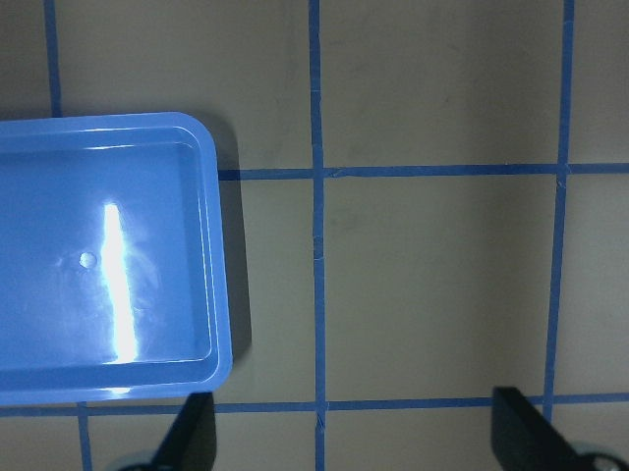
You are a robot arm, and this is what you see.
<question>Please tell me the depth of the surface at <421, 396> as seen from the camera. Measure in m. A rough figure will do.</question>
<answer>0.48</answer>
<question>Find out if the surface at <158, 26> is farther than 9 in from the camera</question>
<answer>Yep.</answer>
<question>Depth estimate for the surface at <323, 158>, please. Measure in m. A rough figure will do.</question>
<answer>0.44</answer>
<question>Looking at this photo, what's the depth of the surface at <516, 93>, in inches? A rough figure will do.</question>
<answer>17</answer>
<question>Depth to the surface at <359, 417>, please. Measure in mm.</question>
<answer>477</answer>
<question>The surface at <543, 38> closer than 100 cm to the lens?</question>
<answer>Yep.</answer>
